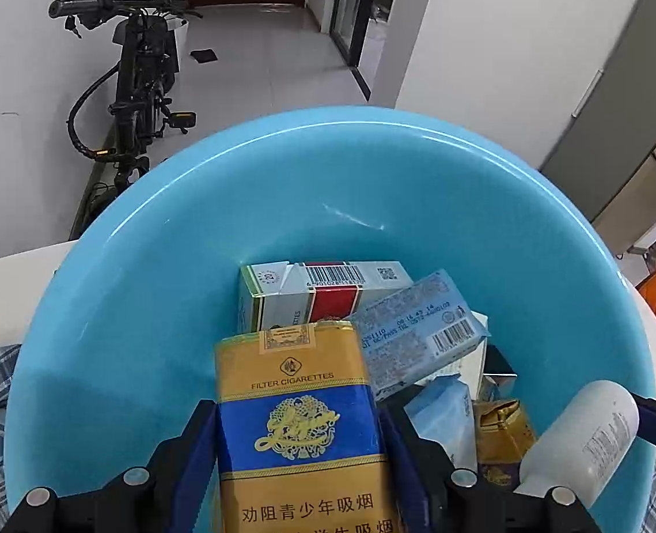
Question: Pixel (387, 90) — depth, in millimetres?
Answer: 1395 mm

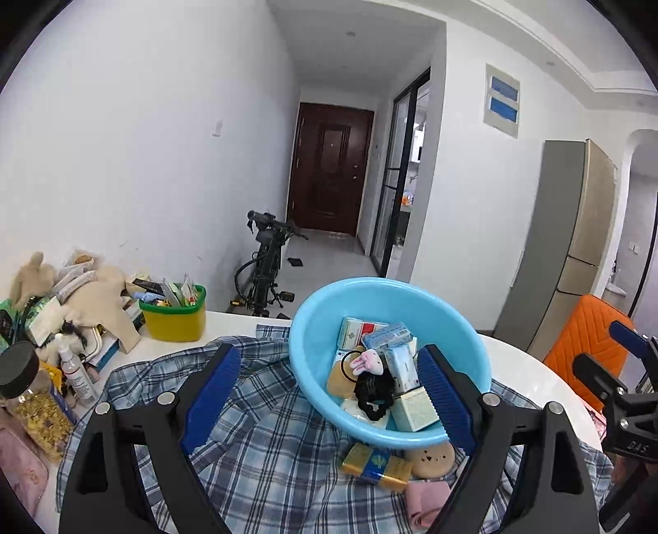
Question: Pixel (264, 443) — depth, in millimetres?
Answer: 275 mm

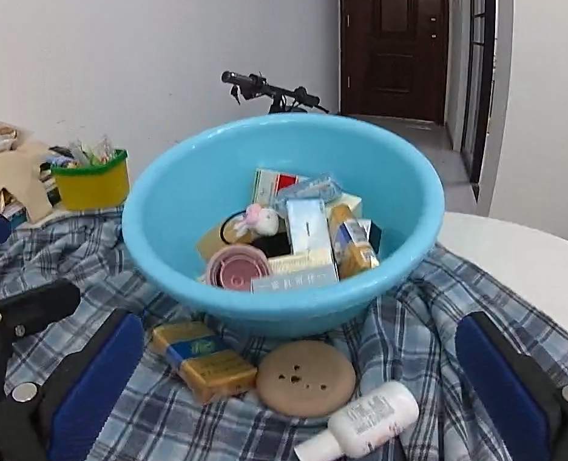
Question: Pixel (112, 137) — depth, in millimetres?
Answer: 1041 mm

